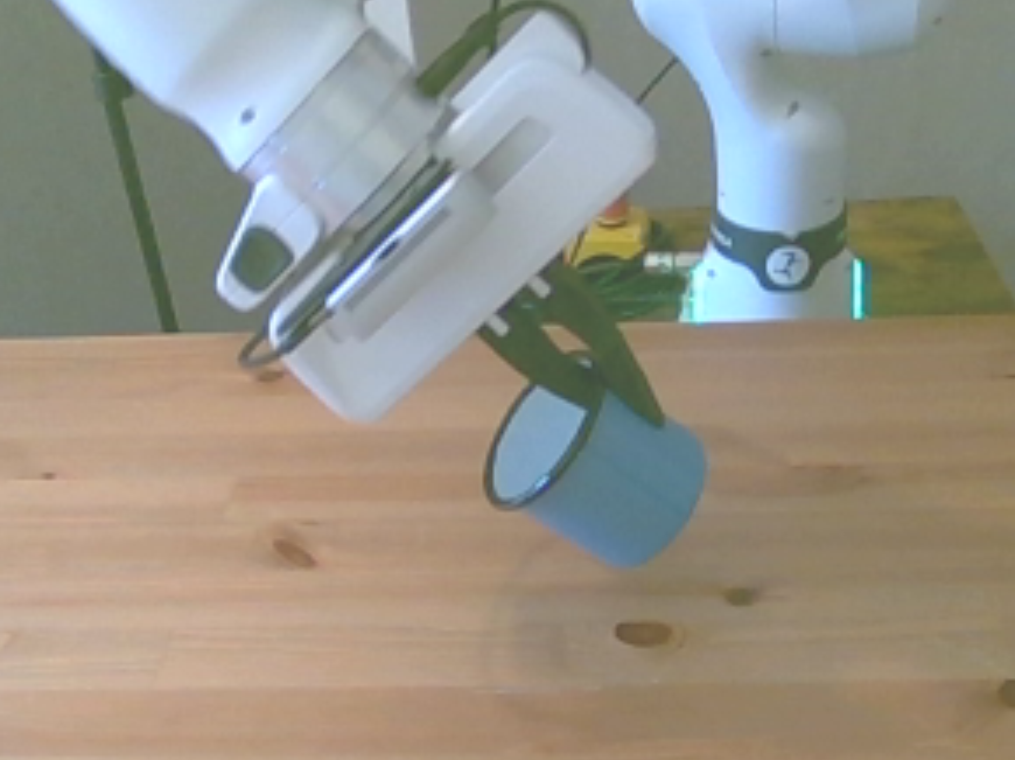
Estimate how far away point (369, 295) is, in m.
0.620
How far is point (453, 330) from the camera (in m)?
0.624
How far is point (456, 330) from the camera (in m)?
0.625
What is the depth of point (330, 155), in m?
0.560
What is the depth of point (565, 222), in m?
0.598
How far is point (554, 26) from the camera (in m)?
0.573
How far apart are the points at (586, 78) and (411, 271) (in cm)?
11.6
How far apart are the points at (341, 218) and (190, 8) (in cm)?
10.1
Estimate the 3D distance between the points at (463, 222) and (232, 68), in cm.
11.6
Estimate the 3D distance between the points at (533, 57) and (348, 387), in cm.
17.7
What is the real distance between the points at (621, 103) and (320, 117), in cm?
12.8
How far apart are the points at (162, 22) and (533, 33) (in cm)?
15.0
